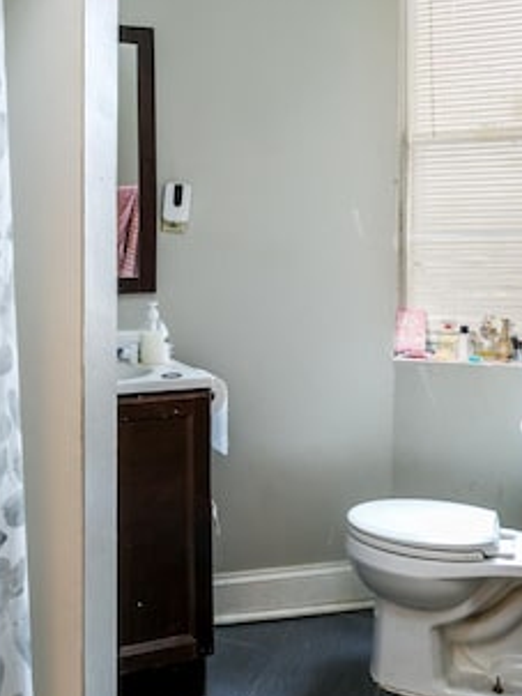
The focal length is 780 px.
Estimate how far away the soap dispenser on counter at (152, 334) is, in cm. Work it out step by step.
Edges: (154, 302), (154, 367)
Actual size: about 19.4 cm
Apparent size = 367 - 302 = 65 px
Distance from the camera = focal length * actual size / apparent size = 780 * 19.4 / 65 = 232.8 cm
